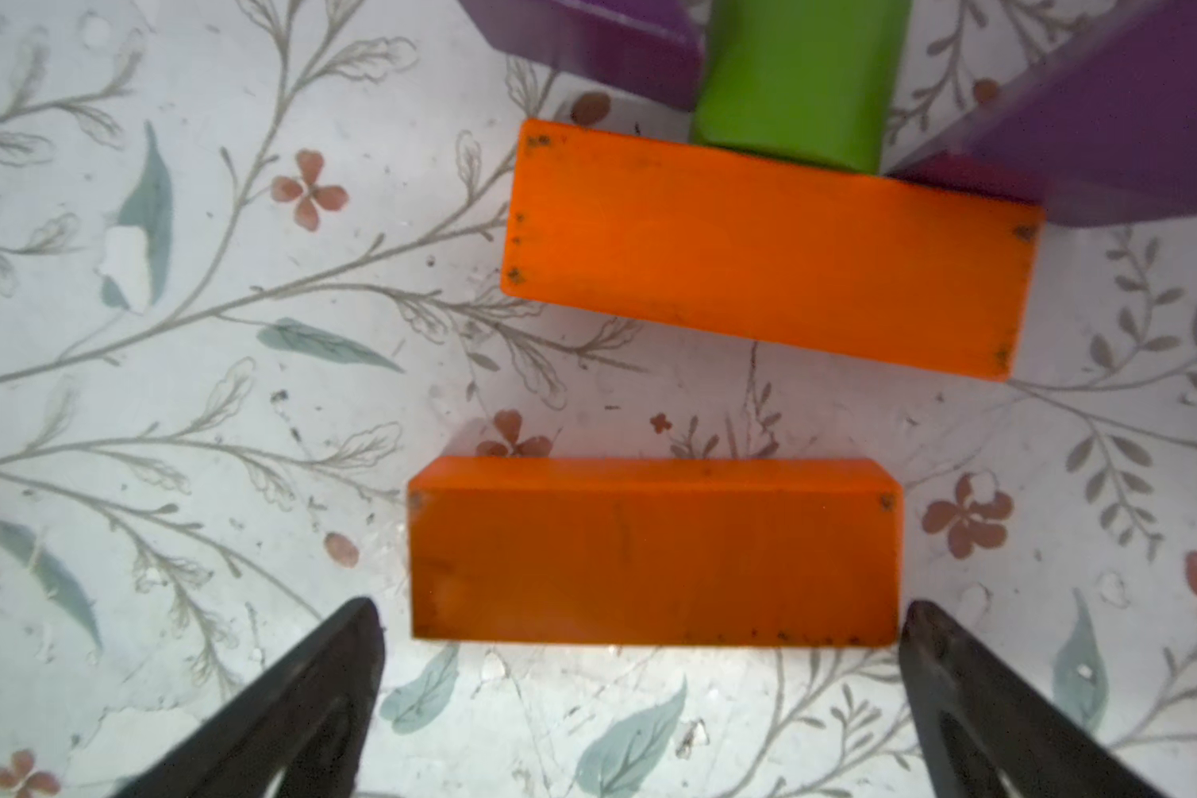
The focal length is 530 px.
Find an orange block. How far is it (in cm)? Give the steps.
Position in the image: (556, 550)
Opposite edges: (409, 549), (901, 553)
Apparent span = sqrt((901 - 409)^2 + (553 - 549)^2) = 492 px
Actual span ≈ 8.7 cm
Distance = focal length * actual span / apparent span = 530 * 8.7 / 492 = 9.4 cm
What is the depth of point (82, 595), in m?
0.115
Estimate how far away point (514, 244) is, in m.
0.091
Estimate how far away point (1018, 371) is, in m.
0.105
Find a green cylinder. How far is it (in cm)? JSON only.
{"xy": [810, 1], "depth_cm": 8.5}
